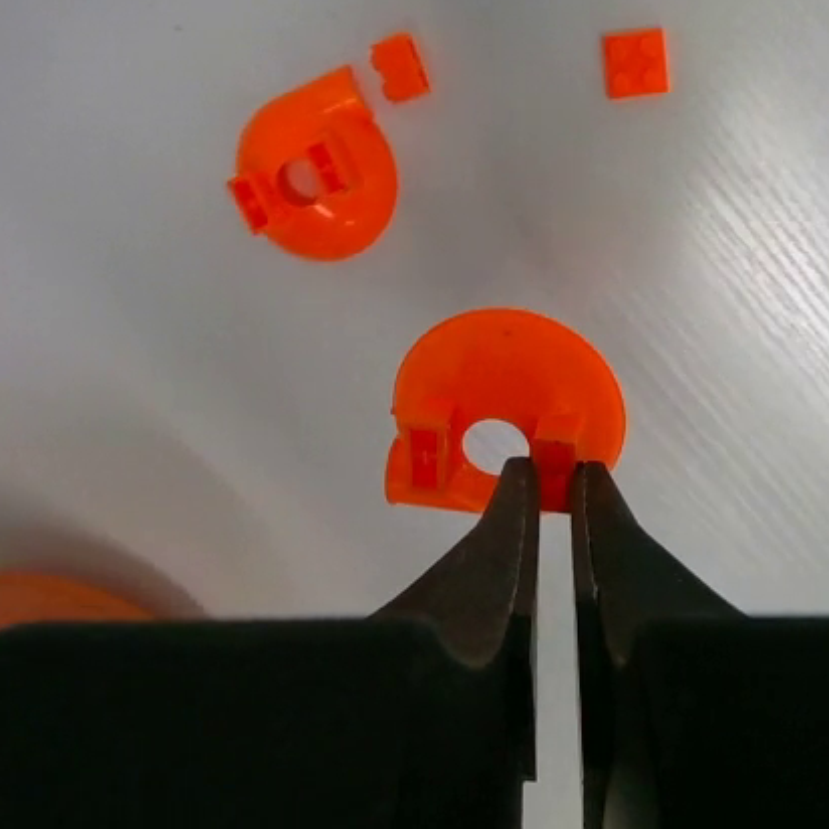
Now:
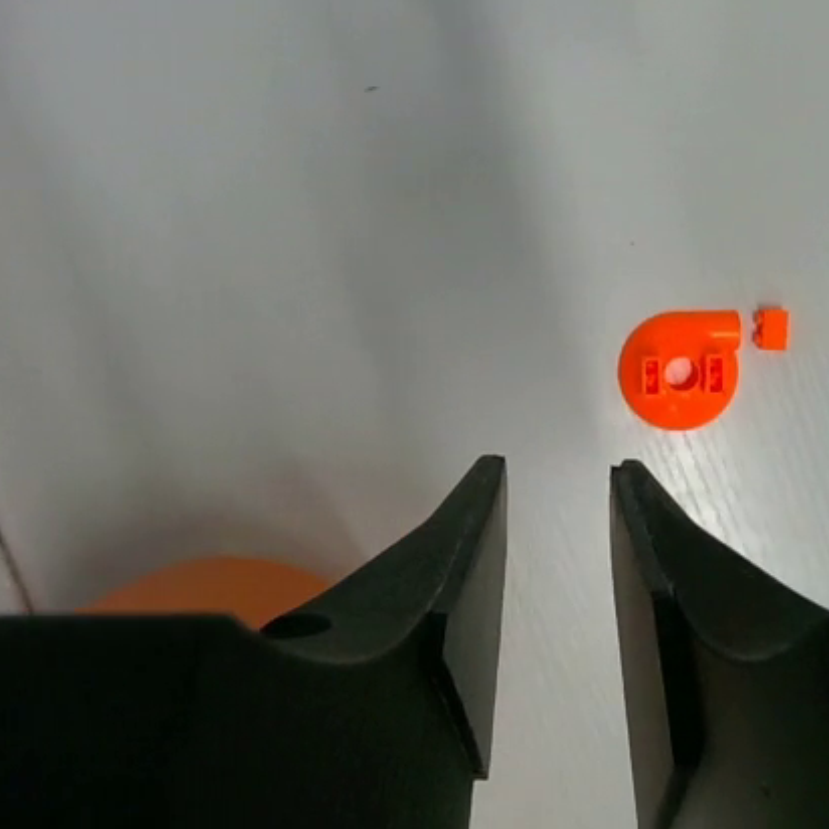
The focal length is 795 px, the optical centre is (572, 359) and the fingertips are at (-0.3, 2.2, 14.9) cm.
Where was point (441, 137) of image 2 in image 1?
out of view
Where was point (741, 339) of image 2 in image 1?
[367, 101]
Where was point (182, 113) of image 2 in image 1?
out of view
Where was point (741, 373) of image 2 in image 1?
[393, 146]
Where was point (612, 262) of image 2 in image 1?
[164, 68]
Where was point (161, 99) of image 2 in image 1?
out of view
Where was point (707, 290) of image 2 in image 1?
[304, 54]
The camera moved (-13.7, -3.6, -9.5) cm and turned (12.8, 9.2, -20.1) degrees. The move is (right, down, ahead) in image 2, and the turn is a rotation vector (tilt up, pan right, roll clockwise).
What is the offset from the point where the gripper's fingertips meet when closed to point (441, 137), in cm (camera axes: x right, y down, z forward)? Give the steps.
Same point in image 1: out of view, so can't triangulate
Depth by eye ≈ 30.8 cm
Right of the camera = (x - centre x) * depth / focal length = (441 - 572) * 30.8 / 795 = -5.1 cm
Down from the camera = (y - centre y) * depth / focal length = (137 - 359) * 30.8 / 795 = -8.6 cm
Offset = (right, down, depth) - fingertips = (-5.1, -8.6, 30.8) - (-0.3, 2.2, 14.9) = (-4.8, -10.8, 15.9) cm
Would the fingertips close on that exact spot? no
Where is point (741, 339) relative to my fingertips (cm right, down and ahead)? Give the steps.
Same point in image 1: (367, 101)
Lens distortion: small
Without the rotation = (367, 101) rotated by (-12.8, -9.2, 20.1) degrees = (314, 201)
Parallax in x = 314 - 741 = -427 px
Pixels from centre = 314 - 572 = -258 px
Depth = (focal length * move right - pixels from centre * move ahead) / parallax = (795 * (-13.7) - (-258) * (-9.5)) / (-427) = (-10891.5 - 2451) / (-427) = -13342.5 / (-427) = 31.2 cm
Right of the camera = (x - centre x) * depth / focal length = (741 - 572) * 31.2 / 795 = 6.6 cm
Down from the camera = (y - centre y) * depth / focal length = (339 - 359) * 31.2 / 795 = -0.8 cm
Offset = (right, down, depth) - fingertips = (6.6, -0.8, 31.2) - (-0.3, 2.2, 14.9) = (6.9, -3.0, 16.3) cm
Would the fingertips close on that exact spot? no
